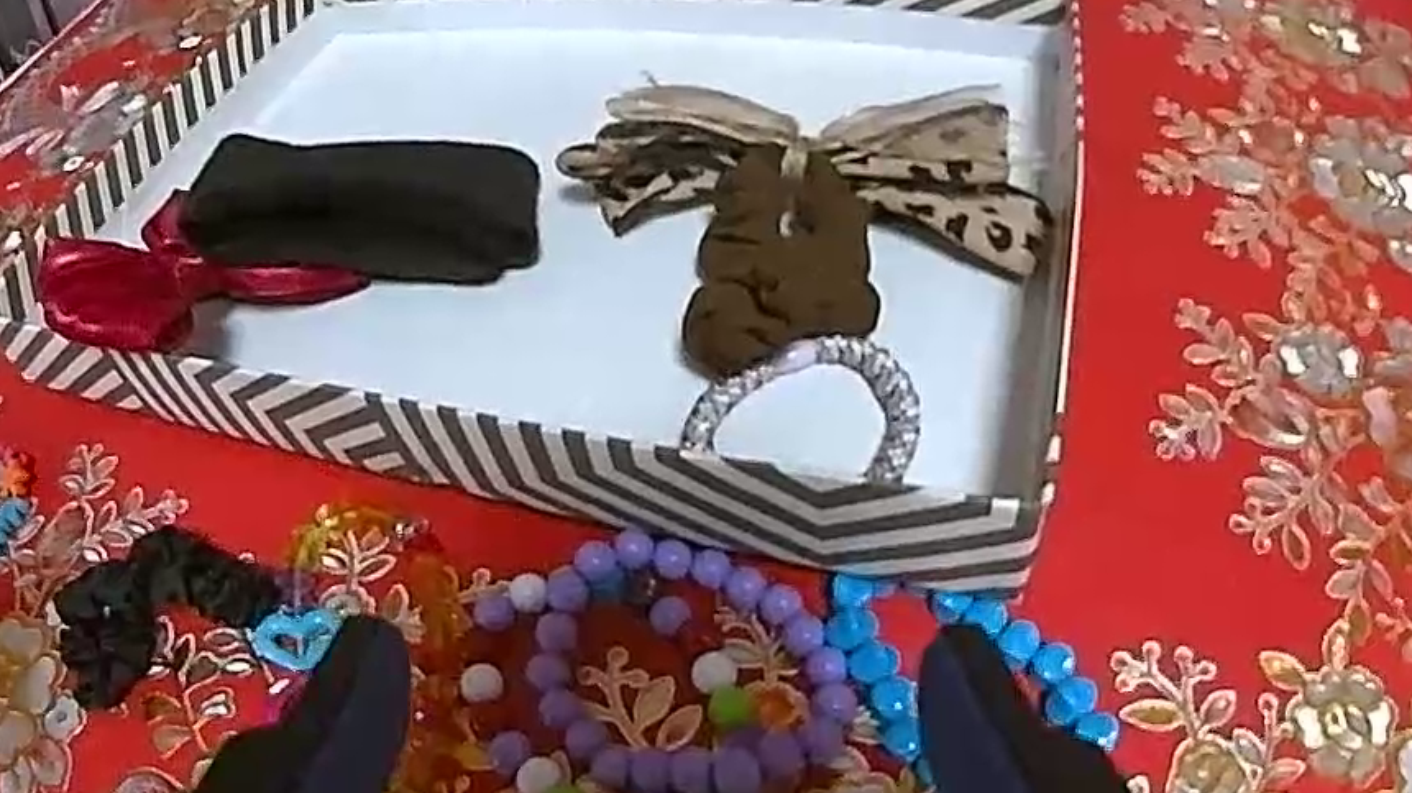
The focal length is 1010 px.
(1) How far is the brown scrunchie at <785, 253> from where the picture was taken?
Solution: I'd say 25.5 cm.
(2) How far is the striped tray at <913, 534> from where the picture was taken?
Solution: I'd say 19.3 cm.
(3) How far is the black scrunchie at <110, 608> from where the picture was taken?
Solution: I'd say 22.5 cm.
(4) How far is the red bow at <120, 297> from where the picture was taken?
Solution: I'd say 25.7 cm.
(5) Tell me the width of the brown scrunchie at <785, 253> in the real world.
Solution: Probably around 4.6 cm.
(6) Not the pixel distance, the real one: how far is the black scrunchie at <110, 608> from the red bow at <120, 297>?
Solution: About 8.9 cm apart.
